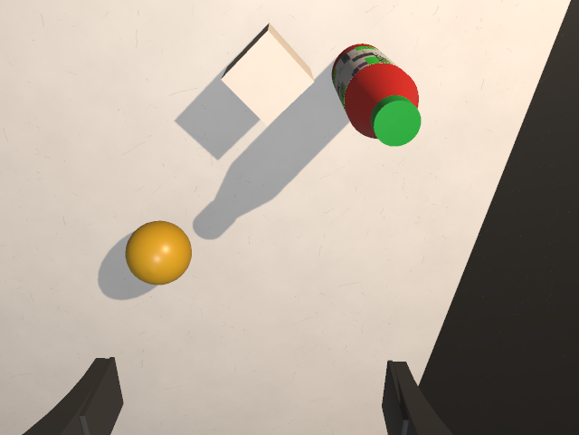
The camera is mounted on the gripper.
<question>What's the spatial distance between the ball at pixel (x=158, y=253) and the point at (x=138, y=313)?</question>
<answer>About 5.9 in.</answer>
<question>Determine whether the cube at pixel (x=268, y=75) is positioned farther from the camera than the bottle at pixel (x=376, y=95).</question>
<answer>Yes.</answer>
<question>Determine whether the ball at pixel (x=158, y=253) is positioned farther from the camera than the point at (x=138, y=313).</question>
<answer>No.</answer>
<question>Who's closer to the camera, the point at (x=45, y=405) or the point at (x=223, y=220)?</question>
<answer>The point at (x=223, y=220).</answer>
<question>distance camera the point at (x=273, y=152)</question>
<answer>About 18.2 in.</answer>
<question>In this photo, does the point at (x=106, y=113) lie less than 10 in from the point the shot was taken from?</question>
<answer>No.</answer>
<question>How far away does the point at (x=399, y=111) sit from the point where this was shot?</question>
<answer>About 11.3 in.</answer>
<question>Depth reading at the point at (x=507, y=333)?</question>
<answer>About 63.5 in.</answer>
